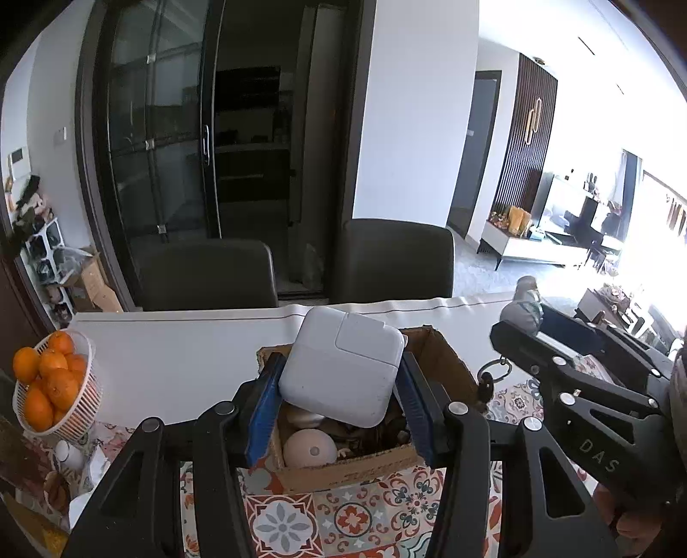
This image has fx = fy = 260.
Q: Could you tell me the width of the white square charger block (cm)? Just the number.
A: 4.3
